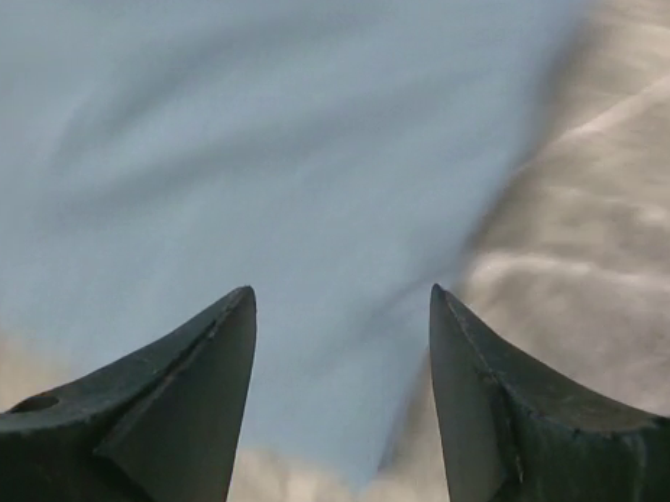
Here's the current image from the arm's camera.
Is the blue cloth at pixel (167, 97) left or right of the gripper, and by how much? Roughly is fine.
Seen from the wrist camera, the blue cloth is offset from the fingertips by 8 cm to the left.
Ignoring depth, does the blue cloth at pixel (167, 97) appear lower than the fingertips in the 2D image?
No.
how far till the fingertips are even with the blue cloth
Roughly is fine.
Moving straight along its axis, the tool tip reaches the level of the blue cloth after 12 cm.
